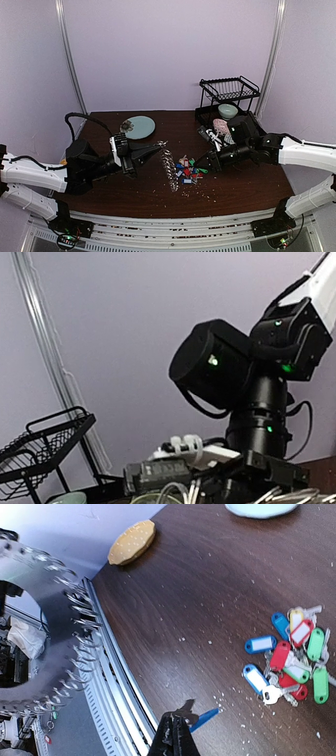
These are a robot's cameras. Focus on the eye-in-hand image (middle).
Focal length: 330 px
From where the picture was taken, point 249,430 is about 28.4 cm away.
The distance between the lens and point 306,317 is 31.3 cm.
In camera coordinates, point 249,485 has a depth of 25.5 cm.
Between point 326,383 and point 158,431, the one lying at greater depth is point 158,431.
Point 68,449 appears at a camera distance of 54.4 cm.
